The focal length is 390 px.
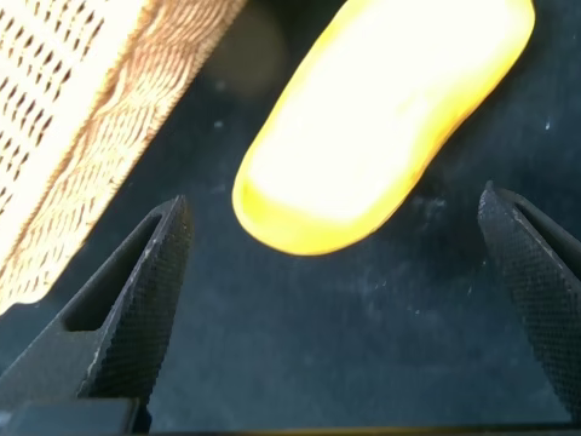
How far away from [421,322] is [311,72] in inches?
5.31

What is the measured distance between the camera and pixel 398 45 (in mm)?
111

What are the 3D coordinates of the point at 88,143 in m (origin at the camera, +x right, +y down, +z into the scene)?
(-0.072, -0.027, 0.143)

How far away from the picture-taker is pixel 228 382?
0.798ft

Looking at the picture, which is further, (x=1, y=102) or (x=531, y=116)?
(x=1, y=102)

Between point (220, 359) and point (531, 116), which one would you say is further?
point (220, 359)

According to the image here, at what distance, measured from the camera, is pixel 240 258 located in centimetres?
20.6

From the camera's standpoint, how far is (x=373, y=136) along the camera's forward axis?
0.119 metres

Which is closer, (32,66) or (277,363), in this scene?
(32,66)

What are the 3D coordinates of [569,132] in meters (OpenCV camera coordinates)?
(0.107, -0.033, 0.145)

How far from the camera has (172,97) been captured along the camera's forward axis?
17.2cm

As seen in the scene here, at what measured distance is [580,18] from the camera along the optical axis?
13.1 cm

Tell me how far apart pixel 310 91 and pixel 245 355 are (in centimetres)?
16.6

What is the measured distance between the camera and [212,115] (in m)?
0.179

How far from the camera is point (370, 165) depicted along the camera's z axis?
0.403 feet

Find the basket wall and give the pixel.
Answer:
[33,158]

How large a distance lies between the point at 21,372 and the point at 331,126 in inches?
3.81

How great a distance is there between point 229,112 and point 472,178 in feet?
0.359
